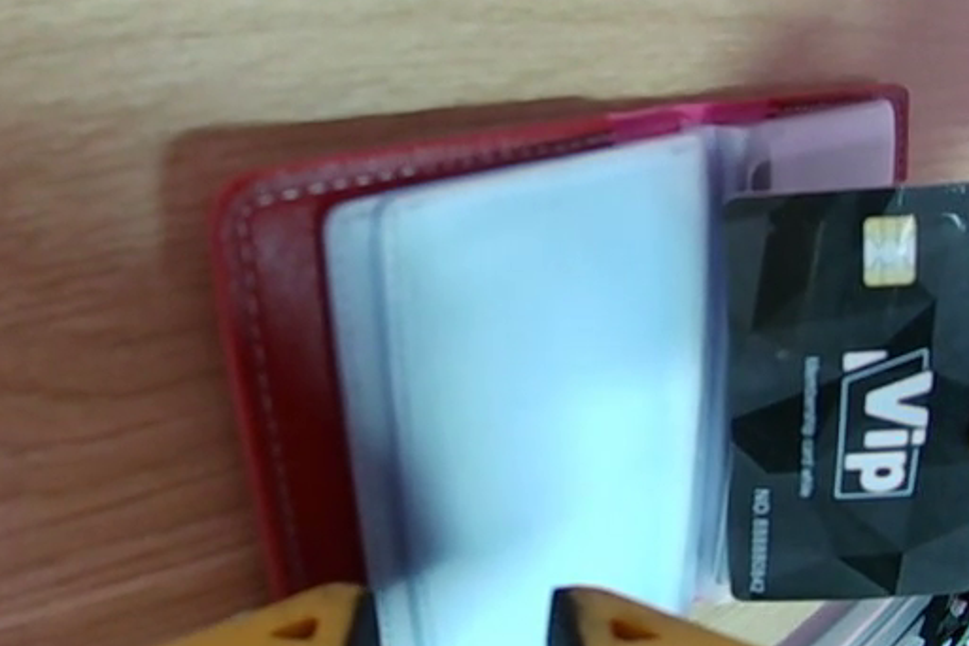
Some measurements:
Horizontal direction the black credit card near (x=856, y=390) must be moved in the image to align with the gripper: left.
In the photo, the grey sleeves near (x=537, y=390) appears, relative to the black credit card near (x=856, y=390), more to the left.
